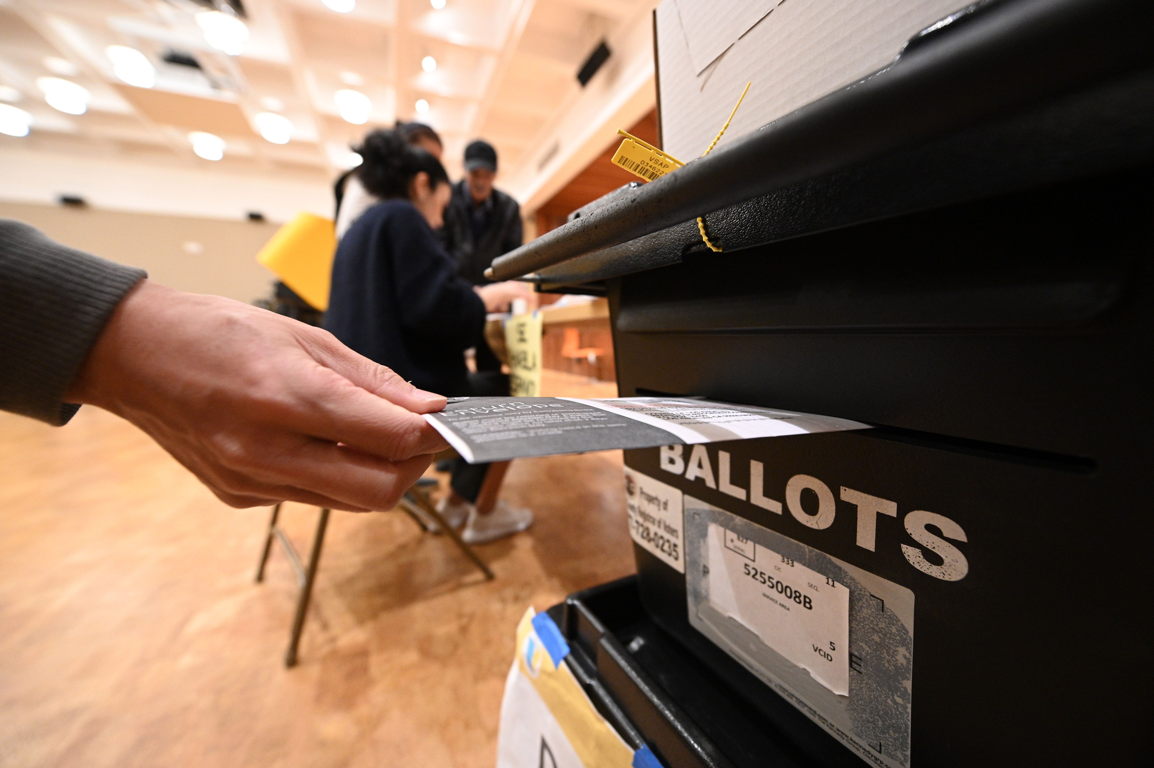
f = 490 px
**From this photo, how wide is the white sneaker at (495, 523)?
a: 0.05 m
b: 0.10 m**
b

